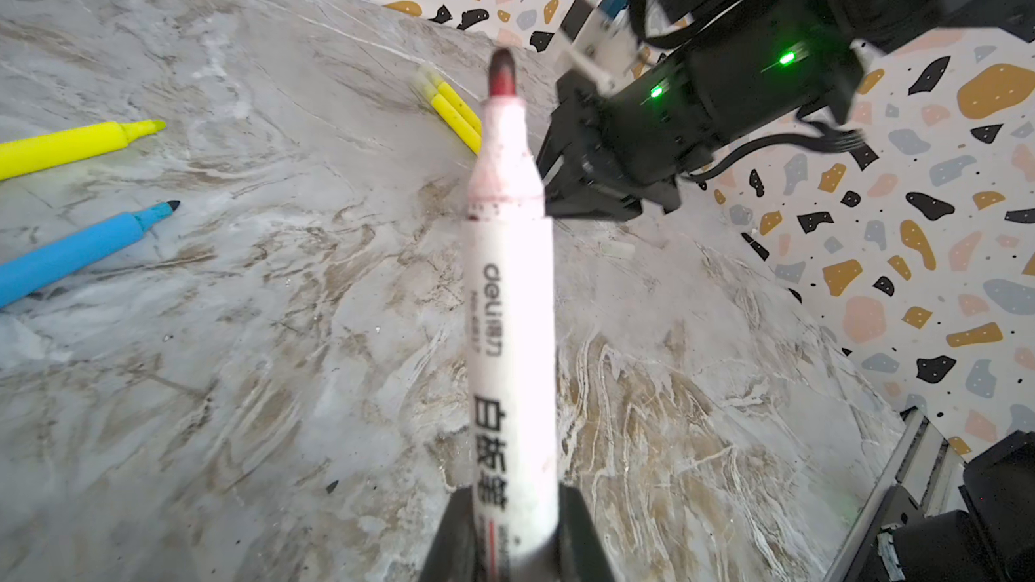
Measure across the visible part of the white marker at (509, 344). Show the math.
Actual span ≈ 1.3 cm
Edge pixels: (468, 345), (555, 343)
Span in pixels = √((555 − 468)² + (345 − 343)²) = 87 px
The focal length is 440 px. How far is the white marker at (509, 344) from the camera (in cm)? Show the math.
Distance = focal length × actual span / span in pixels = 440 × 1.3 / 87 = 6.6 cm
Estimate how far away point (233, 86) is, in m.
0.349
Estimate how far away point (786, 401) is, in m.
0.454
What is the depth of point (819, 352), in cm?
55.8
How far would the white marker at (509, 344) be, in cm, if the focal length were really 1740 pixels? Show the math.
Distance = focal length × actual span / span in pixels = 1740 × 1.3 / 87 = 26.0 cm
